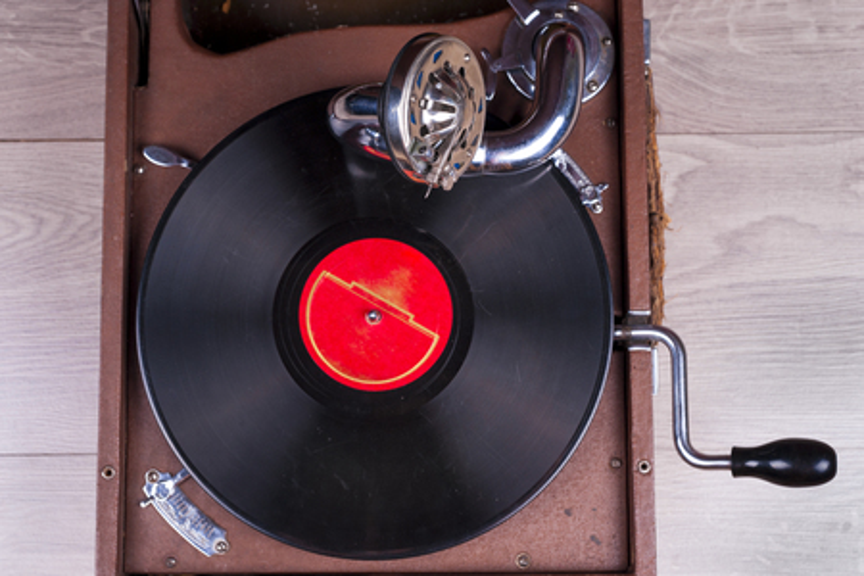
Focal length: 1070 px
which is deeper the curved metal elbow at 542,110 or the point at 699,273 Farther: the point at 699,273
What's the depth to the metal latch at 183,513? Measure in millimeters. 581mm from the camera.
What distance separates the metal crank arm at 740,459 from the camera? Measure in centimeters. Somewhere near 55.8cm.
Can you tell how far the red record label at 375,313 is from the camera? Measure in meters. Estimated at 0.579m.
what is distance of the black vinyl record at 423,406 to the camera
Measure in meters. Roughly 0.572m.
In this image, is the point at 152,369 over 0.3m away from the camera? Yes
